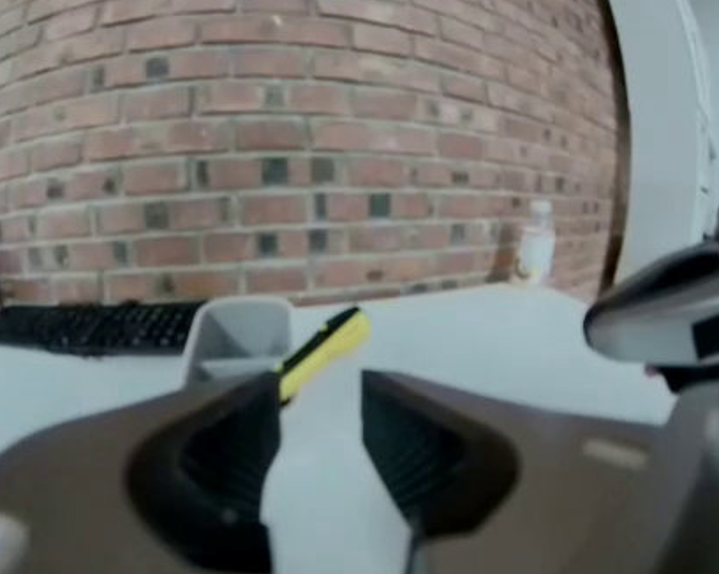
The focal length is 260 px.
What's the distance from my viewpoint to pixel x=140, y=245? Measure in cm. 32.5 cm
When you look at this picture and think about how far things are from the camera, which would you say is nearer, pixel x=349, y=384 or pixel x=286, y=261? Pixel x=349, y=384
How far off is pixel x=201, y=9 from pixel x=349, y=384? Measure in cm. 56.9 cm
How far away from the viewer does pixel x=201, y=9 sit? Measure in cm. 22.2 cm
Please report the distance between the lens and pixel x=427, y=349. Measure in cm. 35.3 cm
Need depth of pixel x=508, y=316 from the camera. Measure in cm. 43.7 cm
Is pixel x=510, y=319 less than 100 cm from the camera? Yes
